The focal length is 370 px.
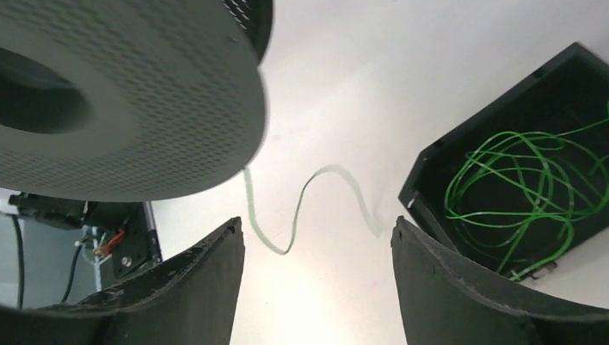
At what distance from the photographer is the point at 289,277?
41.3 cm

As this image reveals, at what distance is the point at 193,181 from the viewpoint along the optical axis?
0.209 meters

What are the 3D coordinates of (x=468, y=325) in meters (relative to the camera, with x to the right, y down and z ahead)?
(0.033, 0.031, 0.072)

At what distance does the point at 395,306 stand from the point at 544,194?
166 millimetres

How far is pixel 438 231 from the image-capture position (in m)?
0.308

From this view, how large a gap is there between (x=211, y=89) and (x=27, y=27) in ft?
0.188

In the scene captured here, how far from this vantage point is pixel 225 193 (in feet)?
1.655

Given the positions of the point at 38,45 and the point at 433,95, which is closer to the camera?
the point at 38,45

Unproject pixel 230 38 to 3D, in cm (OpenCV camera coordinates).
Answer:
(-2.4, -4.4, 12.4)

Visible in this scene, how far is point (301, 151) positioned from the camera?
464 millimetres

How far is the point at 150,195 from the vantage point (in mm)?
225

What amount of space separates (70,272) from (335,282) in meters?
0.477

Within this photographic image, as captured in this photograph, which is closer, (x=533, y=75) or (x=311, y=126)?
(x=533, y=75)

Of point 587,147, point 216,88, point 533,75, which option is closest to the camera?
point 216,88

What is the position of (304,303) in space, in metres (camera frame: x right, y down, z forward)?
(0.000, 0.140, 0.393)

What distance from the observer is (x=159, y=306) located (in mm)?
71

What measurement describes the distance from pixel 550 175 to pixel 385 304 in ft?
0.607

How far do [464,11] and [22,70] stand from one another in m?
0.419

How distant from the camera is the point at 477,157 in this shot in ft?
1.048

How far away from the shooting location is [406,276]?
0.397ft

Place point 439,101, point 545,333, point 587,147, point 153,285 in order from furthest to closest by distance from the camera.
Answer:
point 439,101 → point 587,147 → point 153,285 → point 545,333

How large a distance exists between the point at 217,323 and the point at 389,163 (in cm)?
31.8

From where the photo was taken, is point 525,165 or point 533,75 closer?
point 533,75
